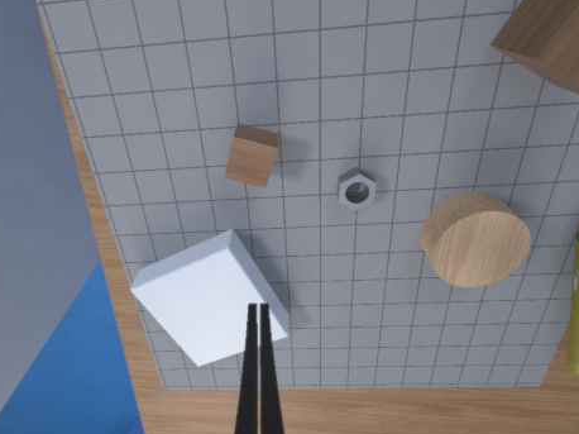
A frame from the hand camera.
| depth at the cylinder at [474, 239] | 22.3 cm |
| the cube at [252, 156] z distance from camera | 19.7 cm |
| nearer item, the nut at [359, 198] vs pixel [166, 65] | pixel [166, 65] |
